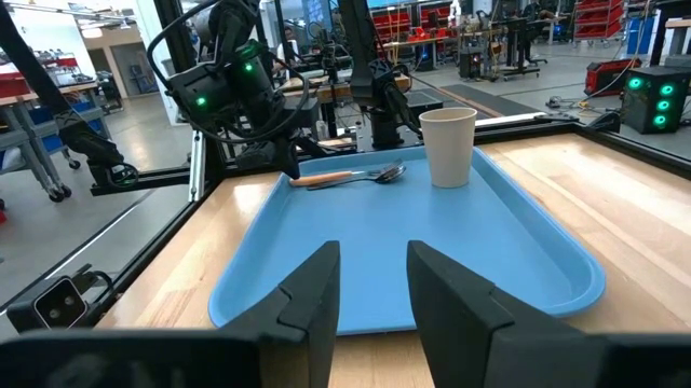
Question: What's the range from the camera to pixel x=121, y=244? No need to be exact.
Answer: about 2338 mm

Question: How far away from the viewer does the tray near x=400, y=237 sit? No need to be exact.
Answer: about 418 mm

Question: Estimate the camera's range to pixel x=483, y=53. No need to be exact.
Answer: about 4485 mm

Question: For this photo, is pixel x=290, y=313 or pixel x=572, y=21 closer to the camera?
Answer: pixel x=290, y=313

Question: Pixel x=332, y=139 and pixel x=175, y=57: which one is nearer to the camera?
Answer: pixel x=175, y=57

